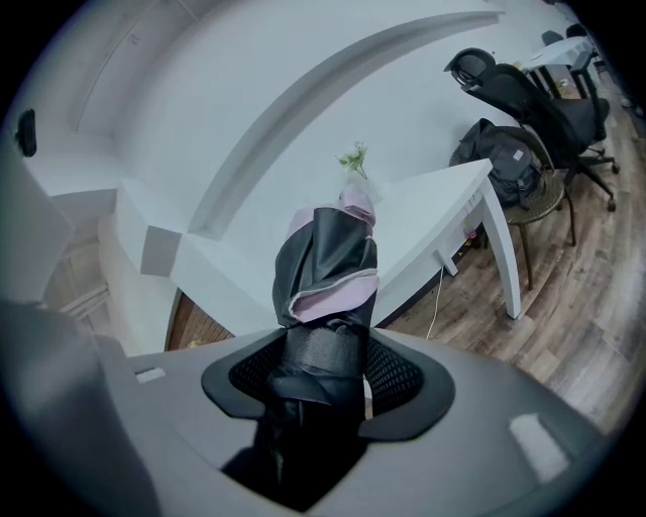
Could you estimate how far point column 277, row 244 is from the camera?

902 mm.

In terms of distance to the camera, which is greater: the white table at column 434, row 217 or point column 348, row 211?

The white table at column 434, row 217.

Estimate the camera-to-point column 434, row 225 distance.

264 mm.

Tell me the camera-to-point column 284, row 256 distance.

114 mm.

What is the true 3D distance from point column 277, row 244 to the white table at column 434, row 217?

814 mm.

